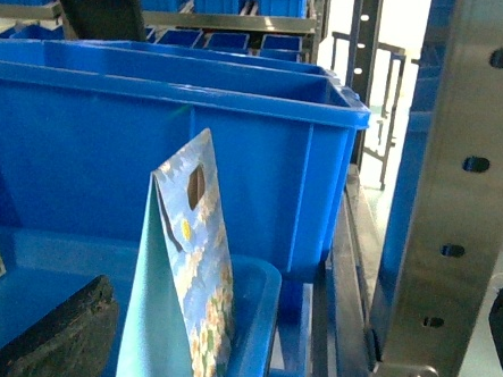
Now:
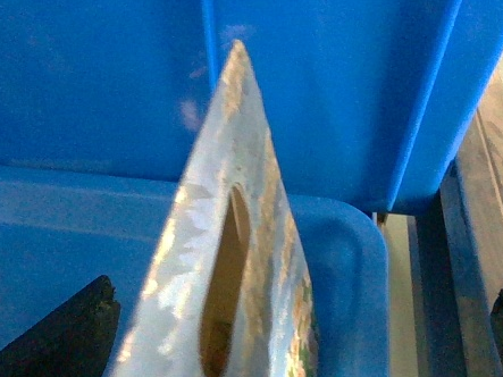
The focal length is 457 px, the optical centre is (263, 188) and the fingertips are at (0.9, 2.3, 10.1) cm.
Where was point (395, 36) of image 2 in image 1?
[285, 159]
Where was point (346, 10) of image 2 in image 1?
[261, 142]
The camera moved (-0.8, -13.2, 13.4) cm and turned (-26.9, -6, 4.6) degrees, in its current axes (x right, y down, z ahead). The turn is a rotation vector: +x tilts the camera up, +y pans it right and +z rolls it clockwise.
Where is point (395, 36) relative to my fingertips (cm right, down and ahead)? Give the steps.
Same point in image 1: (285, 159)
Lens distortion: small
Without the rotation = (285, 159) rotated by (26.9, 6, -4.6) degrees = (329, -88)
Parallax in y = -88 - 36 = -124 px
Pixels from centre = -88 - 188 = -276 px
Depth = (focal length * move down - pixels from centre * move ahead) / parallax = (457 * (-13.2) - (-276) * 13.4) / (-124) = (-6032.4 - (-3698.4)) / (-124) = -2334 / (-124) = 18.8 cm
Right of the camera = (x - centre x) * depth / focal length = (395 - 263) * 18.8 / 457 = 5.4 cm
Down from the camera = (y - centre y) * depth / focal length = (36 - 188) * 18.8 / 457 = -6.3 cm
From the fingertips = (right, down, depth) - fingertips = (5.4, -6.3, 18.8) - (0.9, 2.3, 10.1) = (4.5, -8.6, 8.7) cm
Between the fingers? no
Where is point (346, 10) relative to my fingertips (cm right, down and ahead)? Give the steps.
Same point in image 1: (261, 142)
Lens distortion: small
Without the rotation = (261, 142) rotated by (26.9, 6, -4.6) degrees = (300, -107)
Parallax in y = -107 - 10 = -117 px
Pixels from centre = -107 - 188 = -295 px
Depth = (focal length * move down - pixels from centre * move ahead) / parallax = (457 * (-13.2) - (-295) * 13.4) / (-117) = (-6032.4 - (-3953)) / (-117) = -2079.4 / (-117) = 17.8 cm
Right of the camera = (x - centre x) * depth / focal length = (346 - 263) * 17.8 / 457 = 3.2 cm
Down from the camera = (y - centre y) * depth / focal length = (10 - 188) * 17.8 / 457 = -6.9 cm
From the fingertips = (right, down, depth) - fingertips = (3.2, -6.9, 17.8) - (0.9, 2.3, 10.1) = (2.3, -9.2, 7.7) cm
Between the fingers? no
